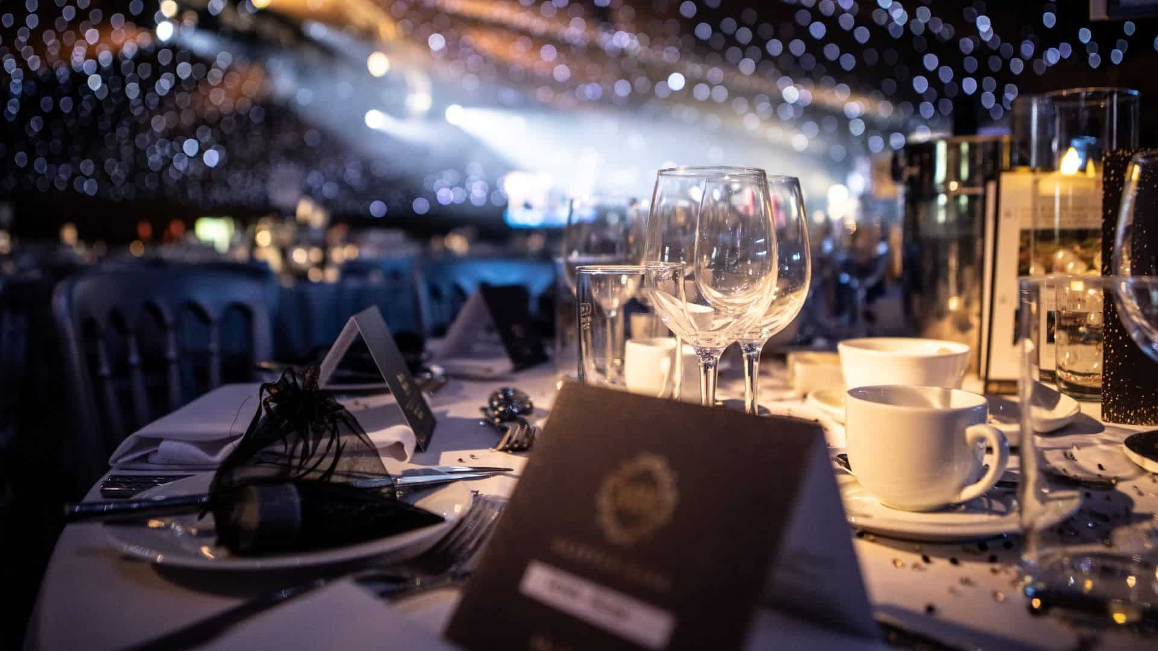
Q1. Give the true size of the white side plate located at (212,556) along its longest axis.
A1. 16.1 centimeters

Q2. Compute the real length of the knife located at (204,501).
A2. 20.7 centimeters

Q3. Estimate the camera's range to the knife located at (204,501).
A3. 49.7 centimeters

Q4. Which sits further from the lens, the silver metallic container or the wine glass located at (785,280)?
A4. The silver metallic container

Q5. Distance from camera: which is greater, the white side plate located at (212,556) or the white table linen located at (229,424)?
A5. The white table linen

Q6. Roughly how far is the wine glass located at (785,280) from the white side plate located at (212,556) in the actual scene?
A6. 34.1 centimeters

